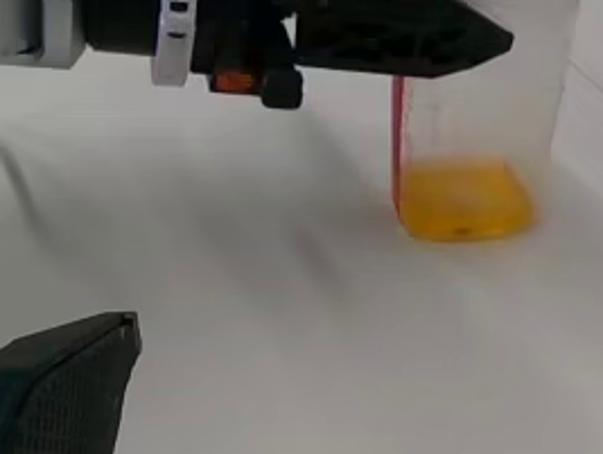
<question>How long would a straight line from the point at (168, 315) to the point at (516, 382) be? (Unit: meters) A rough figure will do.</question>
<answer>0.12 meters</answer>
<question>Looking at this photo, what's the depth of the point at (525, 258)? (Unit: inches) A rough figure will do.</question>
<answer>13 inches</answer>
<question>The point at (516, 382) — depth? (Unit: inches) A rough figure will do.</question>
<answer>11 inches</answer>
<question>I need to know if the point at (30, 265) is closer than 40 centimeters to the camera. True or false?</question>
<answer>true</answer>
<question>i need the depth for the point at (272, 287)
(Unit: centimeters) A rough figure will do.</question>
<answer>31 centimeters</answer>
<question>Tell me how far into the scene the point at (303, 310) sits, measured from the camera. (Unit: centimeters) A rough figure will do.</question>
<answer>31 centimeters</answer>
